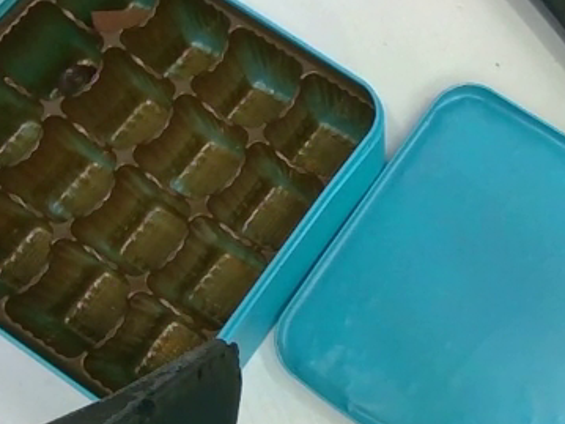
**Question:** quick check: the surface at (66, 32) or the surface at (162, 420) closer to cam?
**Answer:** the surface at (162, 420)

**Question:** closest to cam between the surface at (548, 257) and the surface at (170, 372)?
**Answer:** the surface at (170, 372)

**Question:** Find the depth of the surface at (249, 327).
**Answer:** 12.4 inches

**Question:** What's the 3D distance the surface at (66, 32) to the surface at (170, 372)?
**Answer:** 11.5 inches

**Question:** Find the depth of the surface at (353, 131).
**Answer:** 13.9 inches

**Question:** Compute the depth of the surface at (403, 275) in camera coordinates.
**Answer:** 13.6 inches

